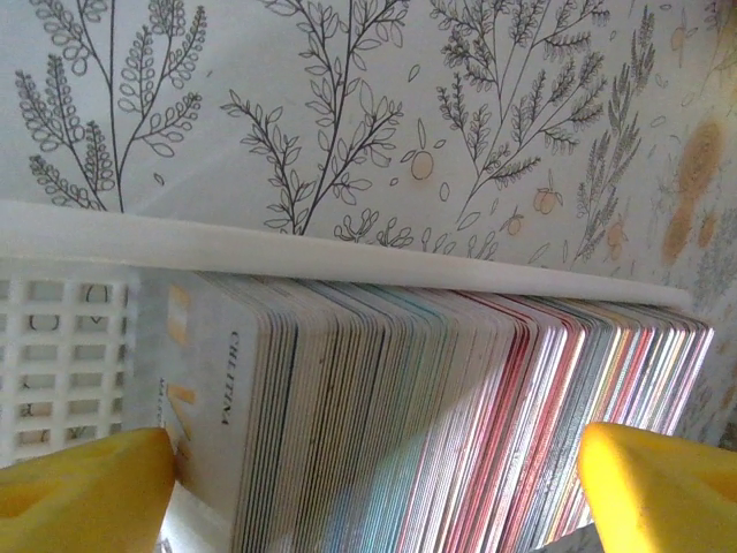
Identify the one closer to the camera: the spot at pixel (279,300) or the spot at pixel (677,279).
the spot at pixel (279,300)
distance from camera to the spot at pixel (458,131)? Answer in cm.
about 14.8 cm
What's the range from the camera to the spot at pixel (61,199)? Answer in cm.
about 9.6 cm
Who is nearer to the camera, the spot at pixel (272,112) or the spot at pixel (380,346)?
the spot at pixel (380,346)
distance camera the spot at pixel (197,62)
Answer in cm.
about 10.2 cm
